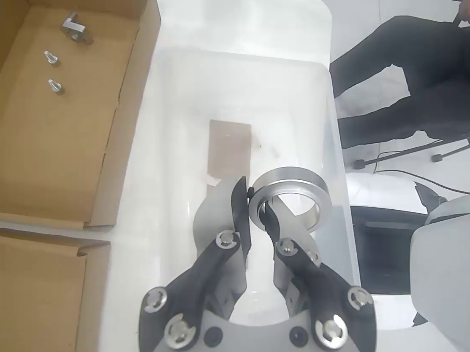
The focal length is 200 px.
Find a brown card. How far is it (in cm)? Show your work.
Pixel: (229, 147)
Opposite edges: (208, 149), (250, 153)
Size in pixels = sqrt((250 - 208)^2 + (153 - 149)^2) = 42 px
True size: about 6.2 cm
Depth = focal length * true size / size in pixels = 200 * 6.2 / 42 = 29.5 cm
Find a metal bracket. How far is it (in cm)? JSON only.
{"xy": [75, 29], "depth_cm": 24.1}
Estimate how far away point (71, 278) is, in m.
0.230
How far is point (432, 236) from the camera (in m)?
0.292
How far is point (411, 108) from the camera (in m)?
0.703
